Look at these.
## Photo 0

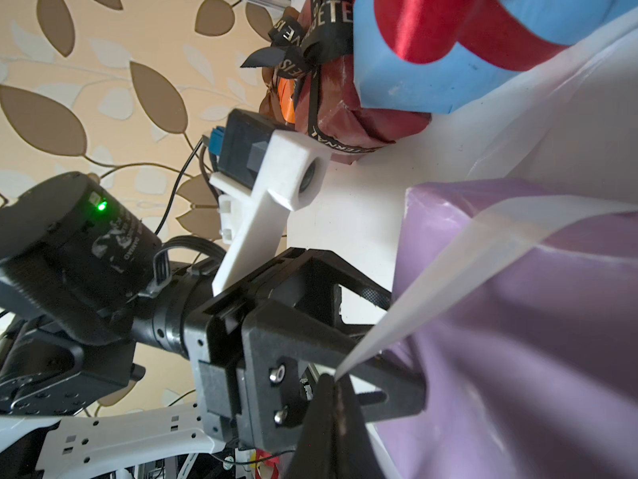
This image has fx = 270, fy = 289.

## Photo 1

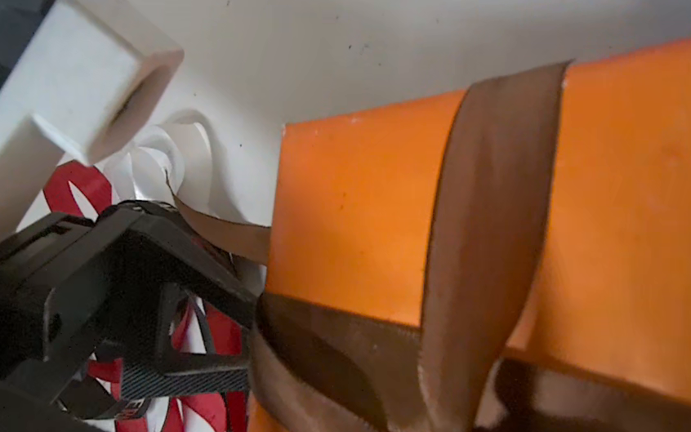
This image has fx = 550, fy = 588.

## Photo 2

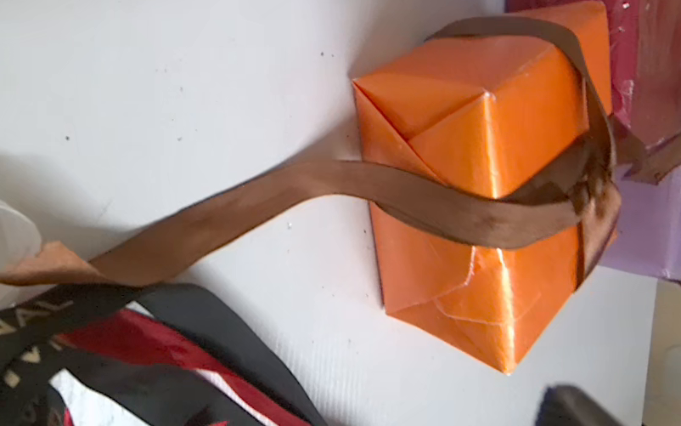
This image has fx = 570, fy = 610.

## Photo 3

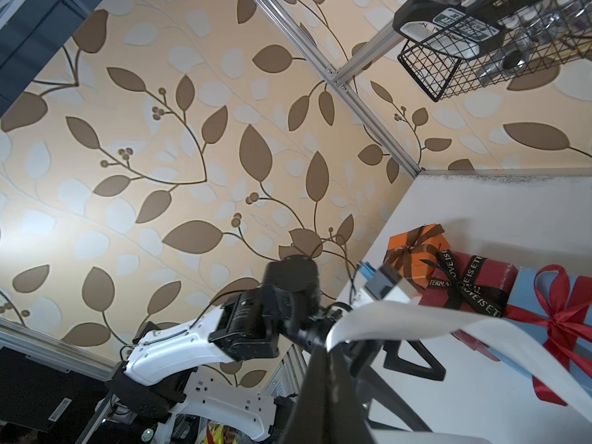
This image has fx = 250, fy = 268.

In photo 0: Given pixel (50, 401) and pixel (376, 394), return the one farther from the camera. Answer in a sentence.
I'd go with pixel (50, 401).
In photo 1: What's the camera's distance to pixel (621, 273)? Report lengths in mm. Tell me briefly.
About 89 mm.
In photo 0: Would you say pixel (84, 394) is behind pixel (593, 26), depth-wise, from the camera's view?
Yes.
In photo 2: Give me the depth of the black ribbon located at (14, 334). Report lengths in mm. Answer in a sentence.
I'd say 158 mm.
